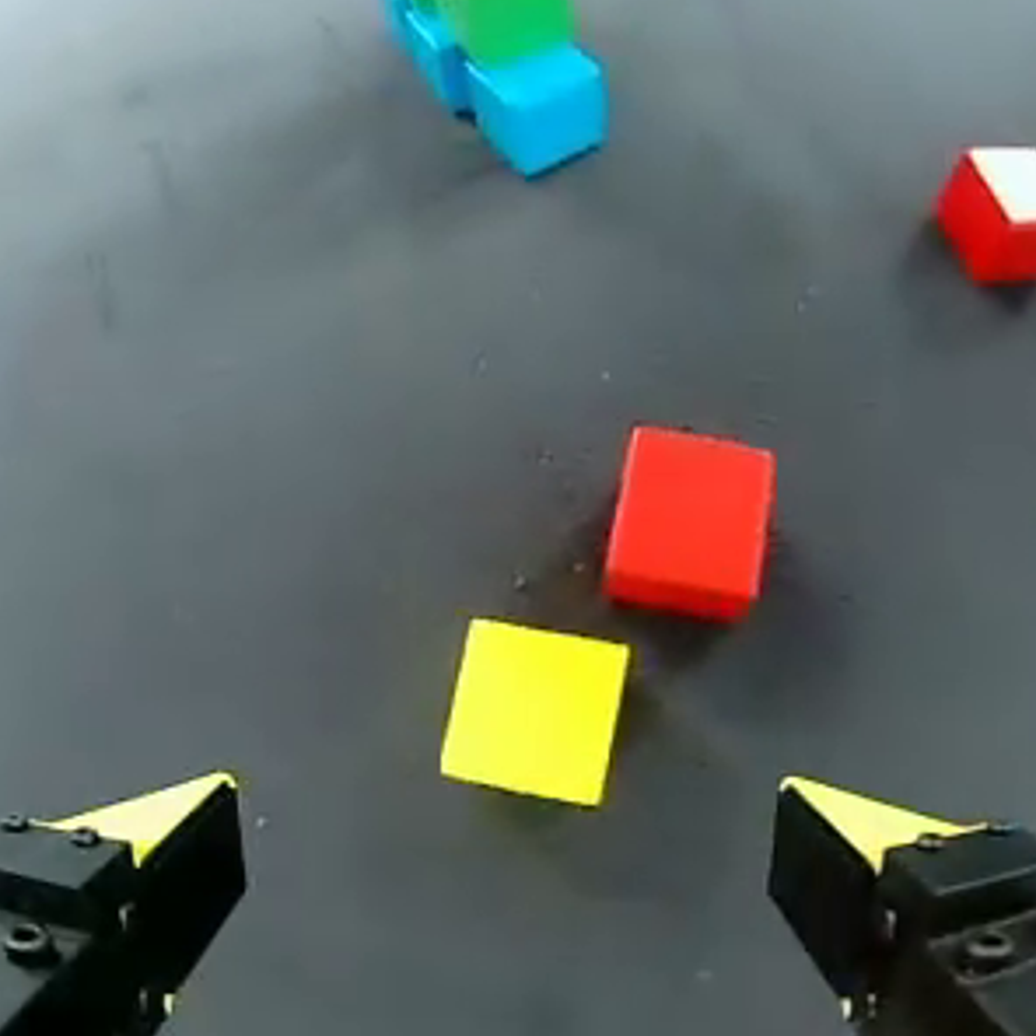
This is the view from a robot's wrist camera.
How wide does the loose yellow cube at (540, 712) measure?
31 mm
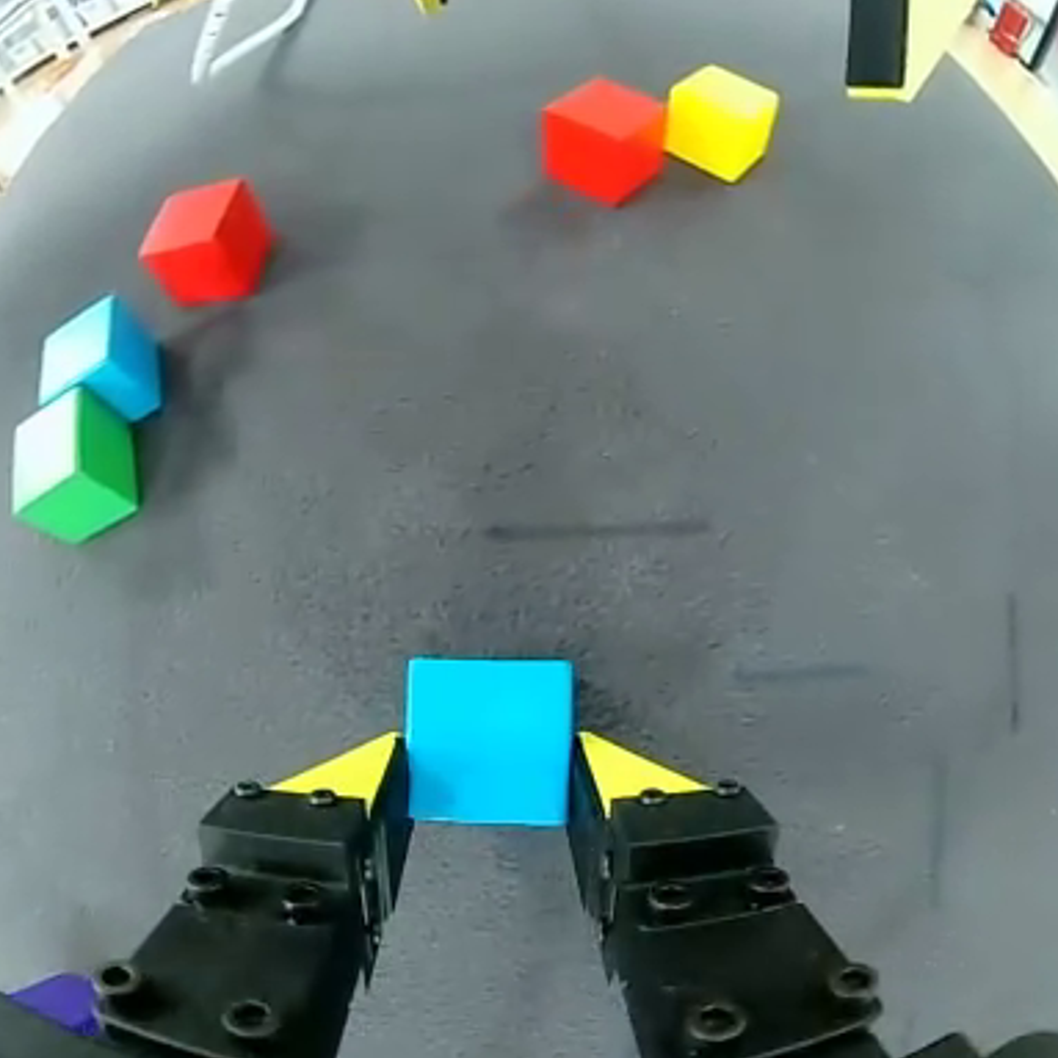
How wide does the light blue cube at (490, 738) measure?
29 mm
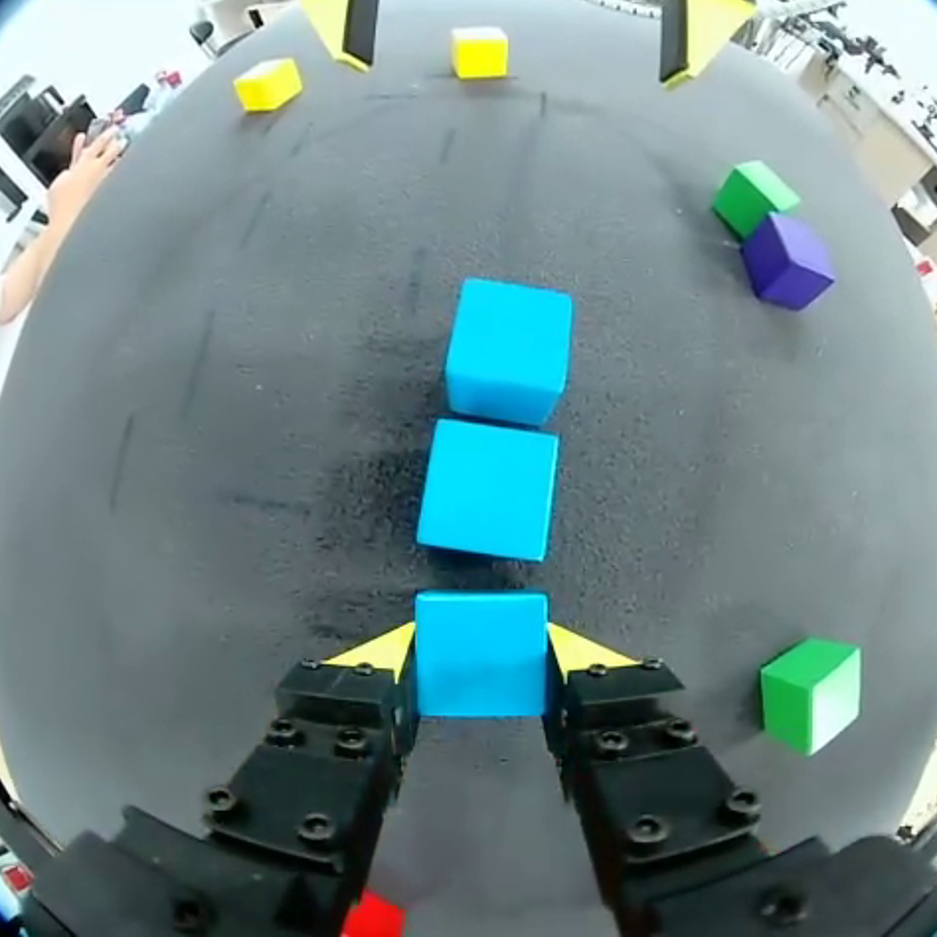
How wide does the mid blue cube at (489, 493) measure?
30 mm
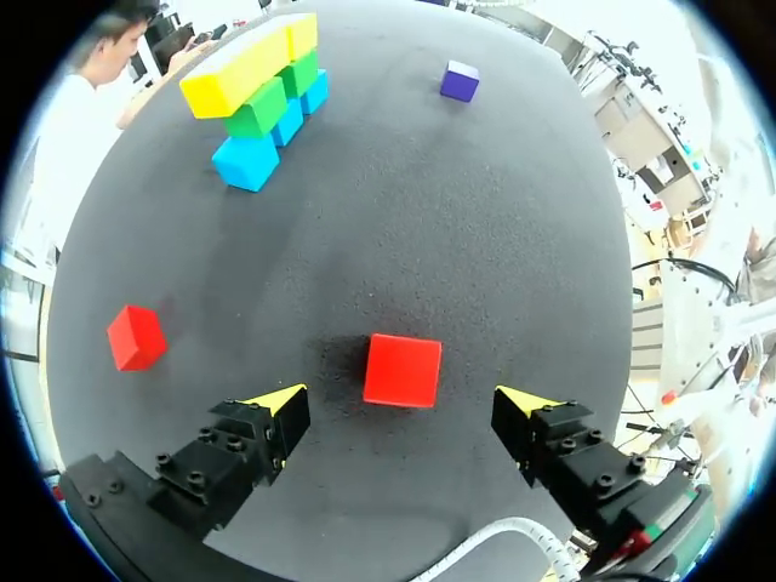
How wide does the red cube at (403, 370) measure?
31 mm
